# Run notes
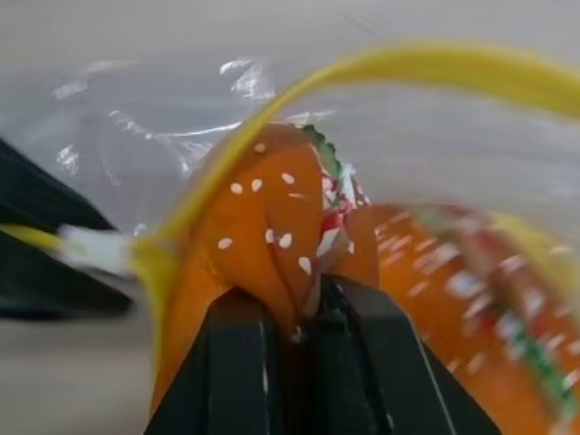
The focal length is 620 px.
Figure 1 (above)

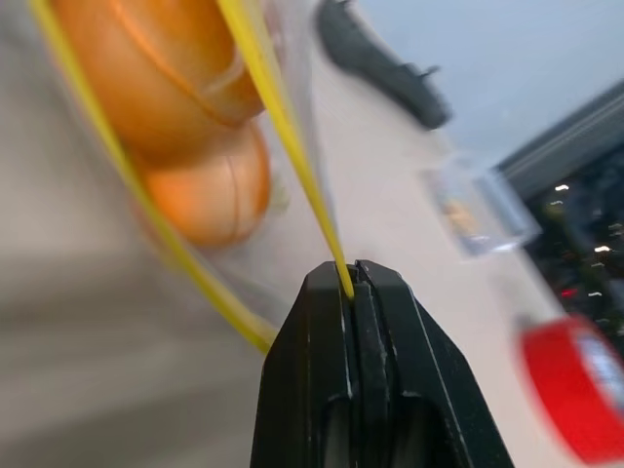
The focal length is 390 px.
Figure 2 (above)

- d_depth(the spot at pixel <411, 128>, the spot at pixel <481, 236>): 3 inches
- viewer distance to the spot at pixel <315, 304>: 3 inches
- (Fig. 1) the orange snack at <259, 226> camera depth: 3 inches
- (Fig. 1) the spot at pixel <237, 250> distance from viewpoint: 3 inches
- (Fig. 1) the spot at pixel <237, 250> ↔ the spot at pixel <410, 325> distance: 1 inch
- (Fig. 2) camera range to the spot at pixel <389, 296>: 3 inches
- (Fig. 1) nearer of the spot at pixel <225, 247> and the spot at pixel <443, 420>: The spot at pixel <443, 420>
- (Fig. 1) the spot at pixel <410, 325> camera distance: 3 inches
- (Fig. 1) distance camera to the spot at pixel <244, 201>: 4 inches
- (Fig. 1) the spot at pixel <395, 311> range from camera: 3 inches
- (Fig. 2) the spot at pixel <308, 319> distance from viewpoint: 3 inches
